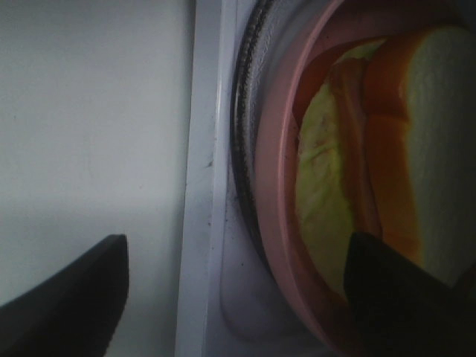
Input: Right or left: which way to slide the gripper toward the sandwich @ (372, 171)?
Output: Right
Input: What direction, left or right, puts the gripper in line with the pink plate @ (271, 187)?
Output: Right
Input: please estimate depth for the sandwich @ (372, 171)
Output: 18.2 cm
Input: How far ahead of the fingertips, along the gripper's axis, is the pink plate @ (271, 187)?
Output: 3.6 cm
